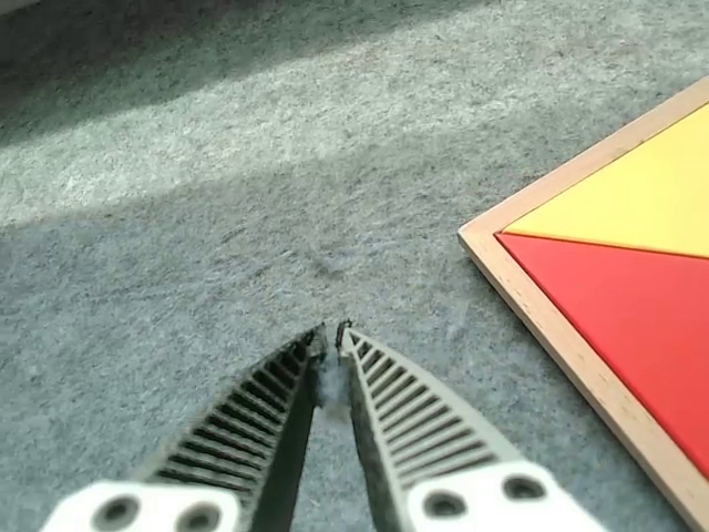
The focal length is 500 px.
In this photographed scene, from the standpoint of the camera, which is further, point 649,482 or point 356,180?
point 356,180

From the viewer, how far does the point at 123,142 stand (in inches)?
11.17

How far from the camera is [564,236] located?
177 millimetres

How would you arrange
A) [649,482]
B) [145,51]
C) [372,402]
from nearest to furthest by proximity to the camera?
1. [372,402]
2. [649,482]
3. [145,51]

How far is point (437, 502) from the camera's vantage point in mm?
73

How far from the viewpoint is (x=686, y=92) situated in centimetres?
19.7

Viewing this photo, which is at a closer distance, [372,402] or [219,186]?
[372,402]

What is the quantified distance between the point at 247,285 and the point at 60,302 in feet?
0.321

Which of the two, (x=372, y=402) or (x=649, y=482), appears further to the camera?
(x=649, y=482)

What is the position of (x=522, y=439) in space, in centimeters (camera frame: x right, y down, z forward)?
(5.3, 5.4, 15.7)

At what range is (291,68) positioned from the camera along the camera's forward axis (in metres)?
0.274

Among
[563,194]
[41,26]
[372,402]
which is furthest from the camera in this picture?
[41,26]

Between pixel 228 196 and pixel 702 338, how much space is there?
0.642 feet

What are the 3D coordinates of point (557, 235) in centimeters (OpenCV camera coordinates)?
(7.2, -1.1, 17.8)

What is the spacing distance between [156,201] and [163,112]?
2.55 inches

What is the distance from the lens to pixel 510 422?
160mm

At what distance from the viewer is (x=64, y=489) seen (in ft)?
0.627

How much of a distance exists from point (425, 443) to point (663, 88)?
19.2 centimetres

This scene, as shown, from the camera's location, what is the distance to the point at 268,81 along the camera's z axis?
0.274m

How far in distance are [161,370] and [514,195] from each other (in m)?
0.157

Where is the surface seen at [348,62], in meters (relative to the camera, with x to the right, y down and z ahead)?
(-0.003, -0.106, 0.264)

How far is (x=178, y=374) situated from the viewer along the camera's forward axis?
0.661 feet

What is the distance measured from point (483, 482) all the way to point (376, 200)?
0.503 feet
